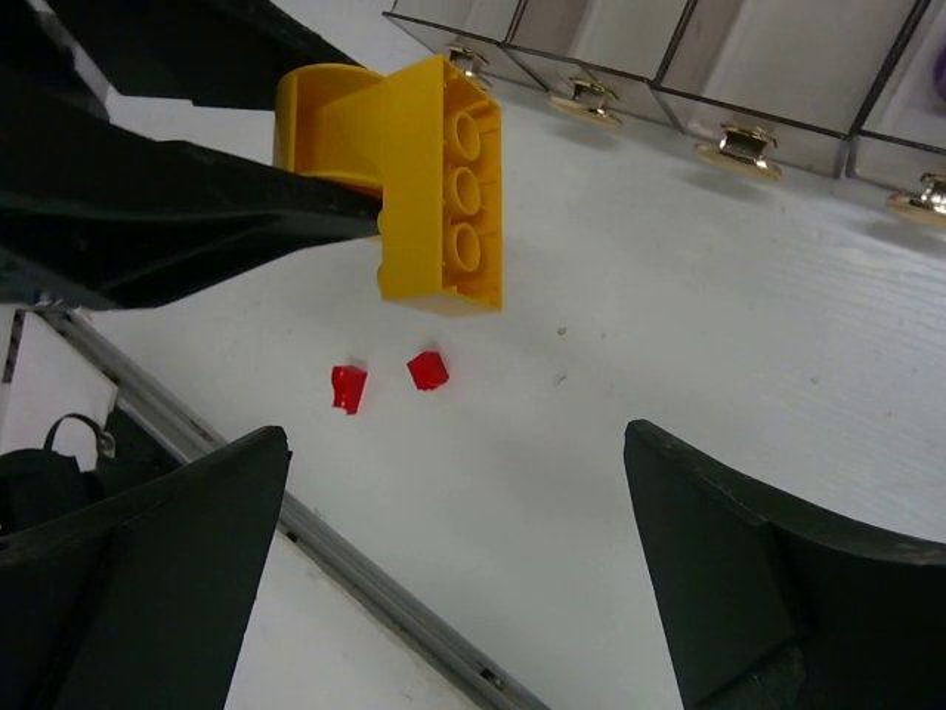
Prompt: In image coordinates, must the yellow lego seen at x=408, y=136 move up or down to reach the red lego brick seen at x=429, y=370?
Response: down

Prompt: does moving the yellow lego seen at x=408, y=136 to the red lego brick seen at x=429, y=370 mean bringing it closer to the camera or farther from the camera?
Response: farther

Prompt: which direction should the gripper slide sideways so it gets closer to the yellow lego seen at x=408, y=136?
Response: left

Prompt: Is the gripper to the right or left of the red lego brick seen at x=429, y=370 in the image?
Response: right

